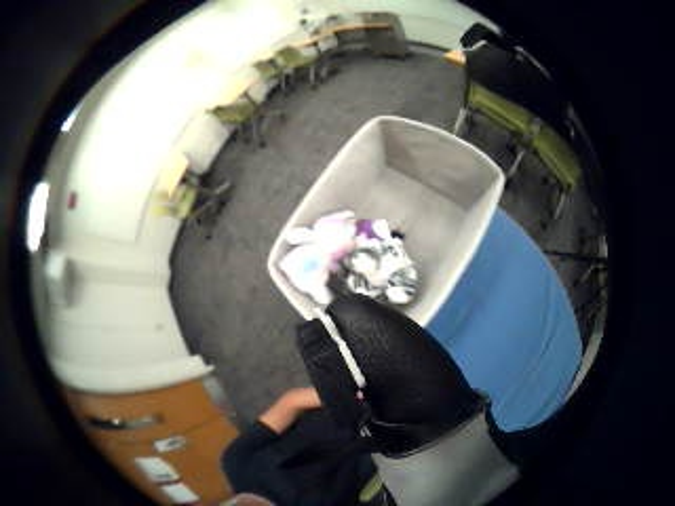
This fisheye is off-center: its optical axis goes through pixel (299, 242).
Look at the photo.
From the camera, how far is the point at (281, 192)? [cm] 155.0 centimetres
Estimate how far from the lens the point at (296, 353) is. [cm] 117.9 centimetres
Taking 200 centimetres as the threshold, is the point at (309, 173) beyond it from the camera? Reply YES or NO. NO
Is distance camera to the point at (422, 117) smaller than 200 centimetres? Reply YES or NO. YES
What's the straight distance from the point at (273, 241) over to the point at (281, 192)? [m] 0.481 metres
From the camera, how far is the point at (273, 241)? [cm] 150.3 centimetres
